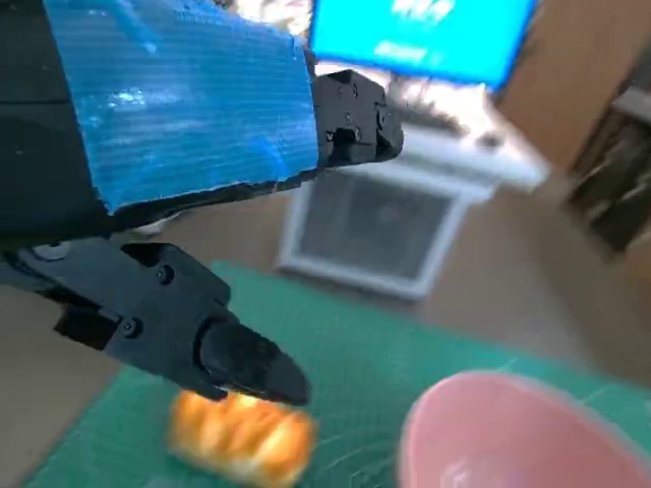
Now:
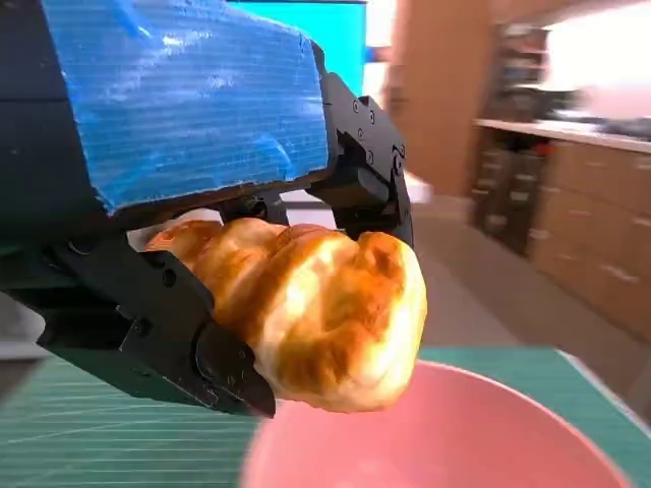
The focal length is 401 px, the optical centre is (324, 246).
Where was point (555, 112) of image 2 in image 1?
out of view
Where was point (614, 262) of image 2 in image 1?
out of view
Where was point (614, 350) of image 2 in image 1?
out of view
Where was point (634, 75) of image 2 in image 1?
out of view
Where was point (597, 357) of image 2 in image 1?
out of view
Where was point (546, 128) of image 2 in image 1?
out of view
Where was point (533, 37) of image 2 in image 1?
out of view
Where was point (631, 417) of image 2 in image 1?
out of view
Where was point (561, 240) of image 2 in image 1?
out of view
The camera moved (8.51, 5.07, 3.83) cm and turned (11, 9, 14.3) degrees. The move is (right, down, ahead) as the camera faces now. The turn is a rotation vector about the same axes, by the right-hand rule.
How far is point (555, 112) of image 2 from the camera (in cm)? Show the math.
In image 1: out of view, so can't triangulate
Depth by eye ≈ 260.3 cm
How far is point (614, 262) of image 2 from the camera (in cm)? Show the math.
In image 1: out of view, so can't triangulate
Depth by eye ≈ 189.3 cm
